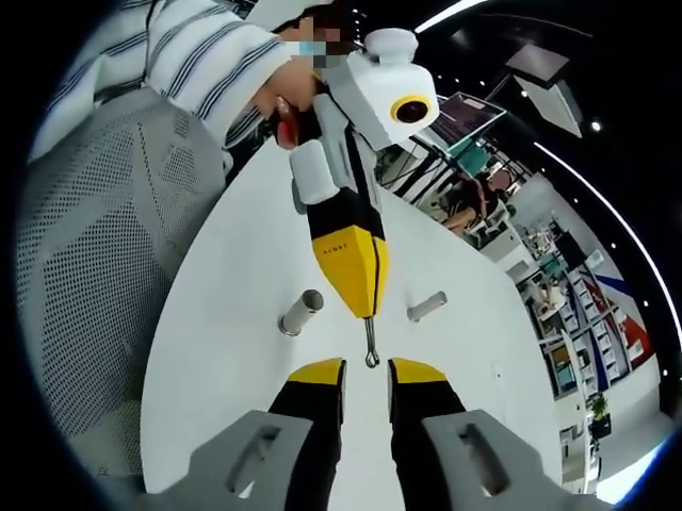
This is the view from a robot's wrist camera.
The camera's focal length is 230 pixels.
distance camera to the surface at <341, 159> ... 111 mm
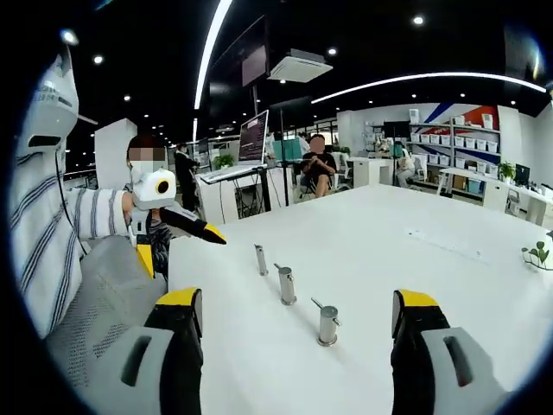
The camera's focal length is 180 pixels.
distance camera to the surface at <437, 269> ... 272 mm
